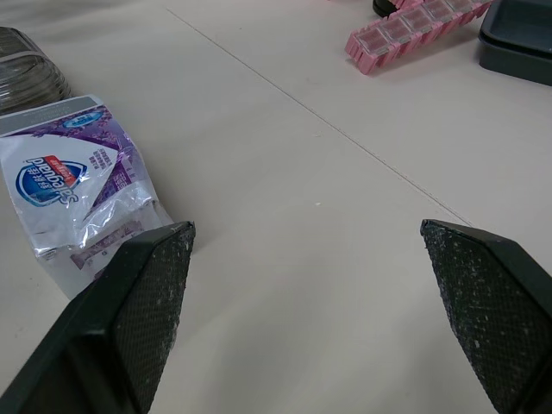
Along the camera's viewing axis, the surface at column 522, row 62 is 285 millimeters out.
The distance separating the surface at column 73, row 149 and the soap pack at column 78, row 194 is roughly 33 millimeters.
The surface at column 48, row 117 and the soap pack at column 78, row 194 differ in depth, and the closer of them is the soap pack at column 78, row 194.
